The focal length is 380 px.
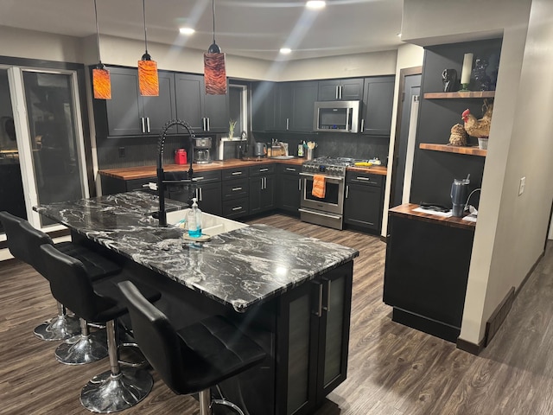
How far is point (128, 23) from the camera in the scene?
377cm

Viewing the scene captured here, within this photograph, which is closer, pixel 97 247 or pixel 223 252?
pixel 223 252

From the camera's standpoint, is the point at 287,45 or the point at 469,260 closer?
the point at 469,260

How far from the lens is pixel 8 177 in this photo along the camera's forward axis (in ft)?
14.5

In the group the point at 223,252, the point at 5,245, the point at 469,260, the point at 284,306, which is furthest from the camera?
the point at 5,245

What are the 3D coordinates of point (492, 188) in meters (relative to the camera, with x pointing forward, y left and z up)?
(2.55, -1.44, 0.12)

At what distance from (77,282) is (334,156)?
497 centimetres

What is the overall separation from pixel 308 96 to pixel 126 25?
304 cm

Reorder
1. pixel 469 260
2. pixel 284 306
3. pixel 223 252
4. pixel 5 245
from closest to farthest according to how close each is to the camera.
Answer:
pixel 284 306, pixel 223 252, pixel 469 260, pixel 5 245

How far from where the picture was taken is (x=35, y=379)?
2.48 m

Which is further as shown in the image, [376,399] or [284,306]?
[376,399]

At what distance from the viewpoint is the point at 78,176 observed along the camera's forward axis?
493cm

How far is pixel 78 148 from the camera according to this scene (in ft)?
15.9

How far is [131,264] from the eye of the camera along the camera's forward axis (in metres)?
2.58

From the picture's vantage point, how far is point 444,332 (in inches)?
117

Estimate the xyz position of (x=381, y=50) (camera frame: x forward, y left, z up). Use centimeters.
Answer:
(513, -142, 211)

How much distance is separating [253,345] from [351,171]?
4065 mm

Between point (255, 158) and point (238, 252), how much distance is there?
14.8 feet

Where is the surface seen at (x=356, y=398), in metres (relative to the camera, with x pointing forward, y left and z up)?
(2.34, -0.49, -1.17)

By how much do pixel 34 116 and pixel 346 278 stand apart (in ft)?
14.1

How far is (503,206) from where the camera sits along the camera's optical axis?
2.62m

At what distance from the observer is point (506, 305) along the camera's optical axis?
3205mm

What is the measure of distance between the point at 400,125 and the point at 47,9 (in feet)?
12.7
